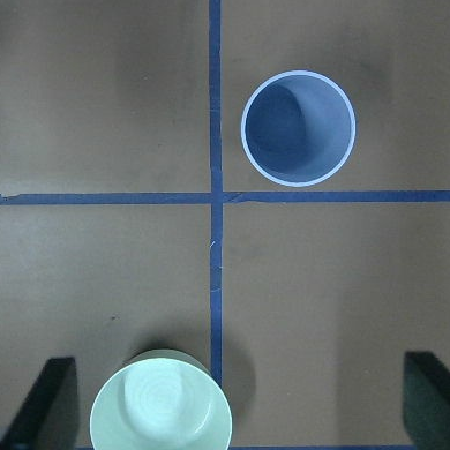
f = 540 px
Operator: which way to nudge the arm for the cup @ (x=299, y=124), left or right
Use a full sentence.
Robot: Compared with the jaws, the cup @ (x=299, y=124) is off to the right.
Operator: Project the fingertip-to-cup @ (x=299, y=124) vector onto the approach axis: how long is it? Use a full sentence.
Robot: In the pointing direction, the distance still to close between the jaws and the cup @ (x=299, y=124) is 315 mm.
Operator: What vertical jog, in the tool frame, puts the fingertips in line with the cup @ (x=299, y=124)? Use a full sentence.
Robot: The up/down offset of the cup @ (x=299, y=124) from the tool axis, in the end effector's frame, is 66 mm up.
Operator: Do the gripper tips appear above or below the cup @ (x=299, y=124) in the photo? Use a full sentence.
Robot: The gripper tips appear below the cup @ (x=299, y=124) in the photo.
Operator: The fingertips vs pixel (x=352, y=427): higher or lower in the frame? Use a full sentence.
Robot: In the frame, the fingertips appear higher than pixel (x=352, y=427).
